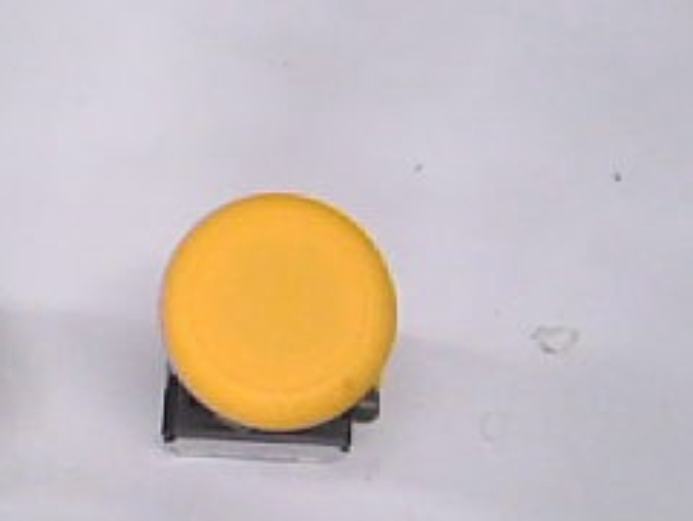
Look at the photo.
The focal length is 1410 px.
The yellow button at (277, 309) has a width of 4 cm.
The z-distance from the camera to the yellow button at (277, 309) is 22 cm.
